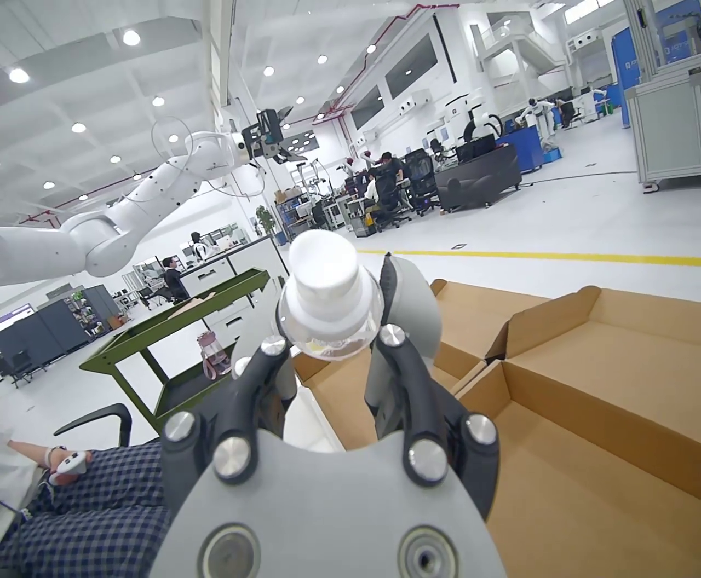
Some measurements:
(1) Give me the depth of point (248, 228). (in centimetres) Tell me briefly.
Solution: Roughly 647 centimeters from the viewpoint.
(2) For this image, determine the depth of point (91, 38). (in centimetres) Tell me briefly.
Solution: The depth is 281 centimeters.
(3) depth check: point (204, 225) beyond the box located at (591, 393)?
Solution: yes
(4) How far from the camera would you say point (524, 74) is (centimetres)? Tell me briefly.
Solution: Roughly 546 centimeters from the viewpoint.
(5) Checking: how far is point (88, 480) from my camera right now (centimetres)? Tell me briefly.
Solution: 59 centimeters from the camera.
